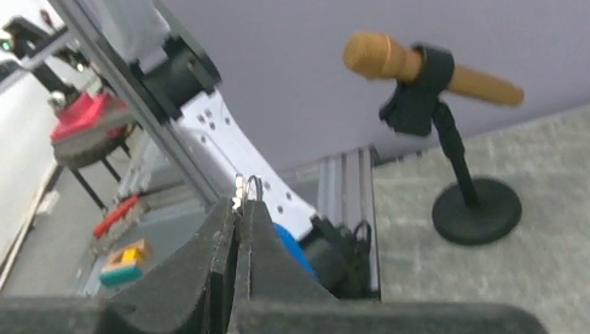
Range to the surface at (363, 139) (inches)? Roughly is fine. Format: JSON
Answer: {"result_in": 35}
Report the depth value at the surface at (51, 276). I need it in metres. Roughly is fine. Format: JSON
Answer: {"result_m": 2.46}
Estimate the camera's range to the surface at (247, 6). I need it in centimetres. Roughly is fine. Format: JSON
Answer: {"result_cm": 74}
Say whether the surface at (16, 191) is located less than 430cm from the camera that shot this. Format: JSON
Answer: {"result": true}
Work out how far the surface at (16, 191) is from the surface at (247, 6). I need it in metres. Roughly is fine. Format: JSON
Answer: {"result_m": 2.64}
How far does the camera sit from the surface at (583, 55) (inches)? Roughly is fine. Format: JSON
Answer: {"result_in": 29}
